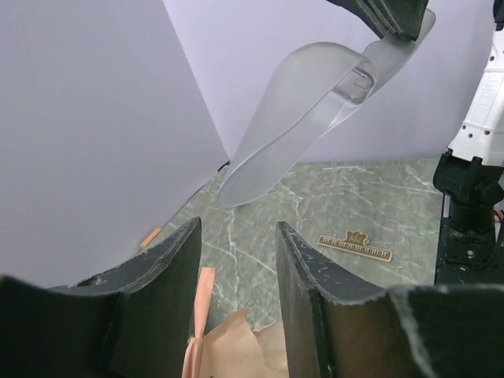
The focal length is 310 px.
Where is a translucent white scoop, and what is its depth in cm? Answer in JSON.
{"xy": [319, 86], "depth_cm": 16.9}
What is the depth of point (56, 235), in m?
0.716
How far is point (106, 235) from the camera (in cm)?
82.0
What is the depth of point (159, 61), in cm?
90.8
